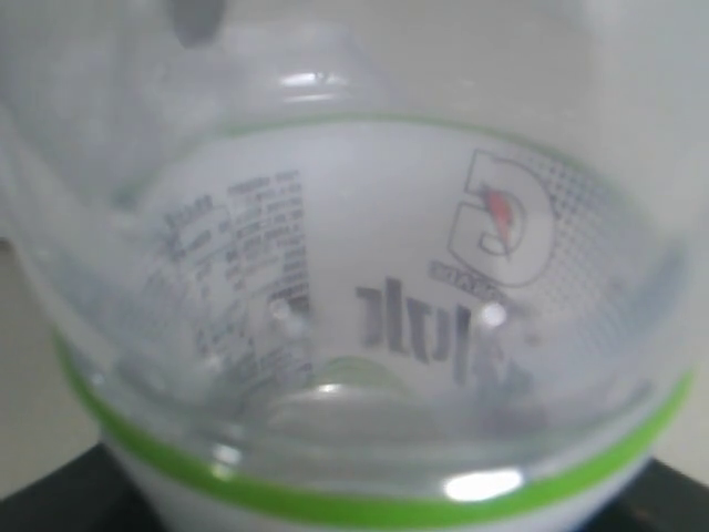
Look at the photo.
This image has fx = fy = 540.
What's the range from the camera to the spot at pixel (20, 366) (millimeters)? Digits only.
216

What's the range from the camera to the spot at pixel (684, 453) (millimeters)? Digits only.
205

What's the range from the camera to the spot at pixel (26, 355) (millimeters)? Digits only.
219

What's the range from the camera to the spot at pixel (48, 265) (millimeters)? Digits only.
245

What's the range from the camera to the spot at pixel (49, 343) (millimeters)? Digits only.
222

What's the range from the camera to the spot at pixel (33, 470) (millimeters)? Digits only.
188

